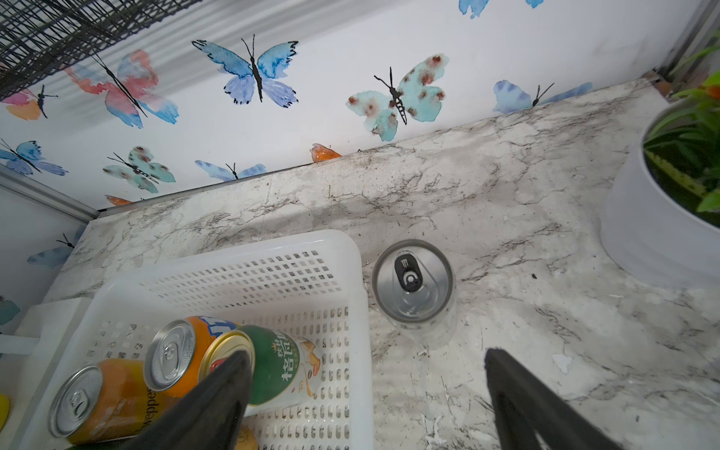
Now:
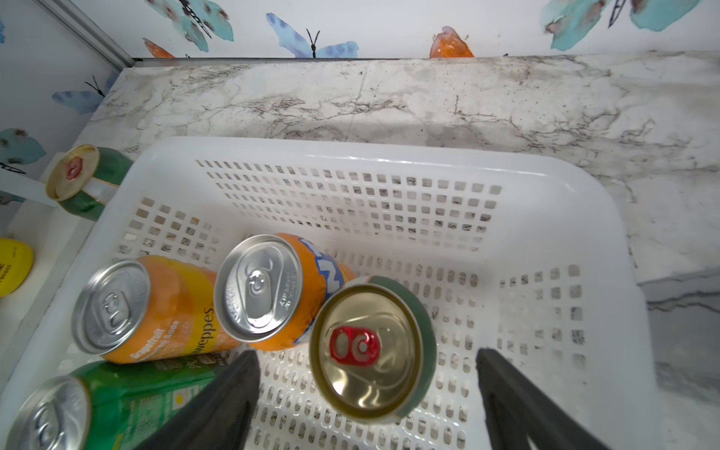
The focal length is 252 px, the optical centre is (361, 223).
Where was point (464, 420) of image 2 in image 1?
[349, 416]
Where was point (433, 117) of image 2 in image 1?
[316, 204]
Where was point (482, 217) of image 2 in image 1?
[324, 269]
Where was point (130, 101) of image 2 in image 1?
[95, 246]
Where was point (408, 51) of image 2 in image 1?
[298, 161]
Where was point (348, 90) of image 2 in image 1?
[259, 198]
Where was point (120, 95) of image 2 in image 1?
[86, 244]
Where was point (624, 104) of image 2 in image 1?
[424, 168]
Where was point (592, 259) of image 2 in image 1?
[350, 280]
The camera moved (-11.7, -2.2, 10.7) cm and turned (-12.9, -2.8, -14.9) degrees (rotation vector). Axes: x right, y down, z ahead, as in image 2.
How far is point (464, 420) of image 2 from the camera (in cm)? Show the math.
Same point in image 1: (349, 416)
Lens distortion: small, but non-square pixels can throw off triangulation
Estimated depth ≈ 19.1 cm
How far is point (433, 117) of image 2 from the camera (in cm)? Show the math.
Same point in image 1: (316, 204)
Lens distortion: small, but non-square pixels can throw off triangulation
Estimated depth ≈ 29.2 cm
